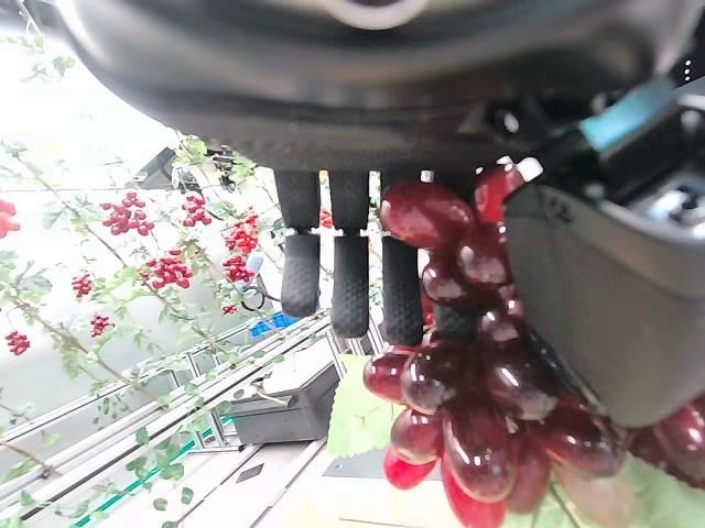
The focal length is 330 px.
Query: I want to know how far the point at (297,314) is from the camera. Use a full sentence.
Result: Measured from the camera, the point at (297,314) is 0.12 m away.
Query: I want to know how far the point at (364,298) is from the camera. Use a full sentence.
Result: Measured from the camera, the point at (364,298) is 0.13 m away.
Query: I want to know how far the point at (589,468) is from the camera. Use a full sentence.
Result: Measured from the camera, the point at (589,468) is 0.10 m away.
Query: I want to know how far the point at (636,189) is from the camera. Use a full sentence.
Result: Measured from the camera, the point at (636,189) is 0.05 m away.
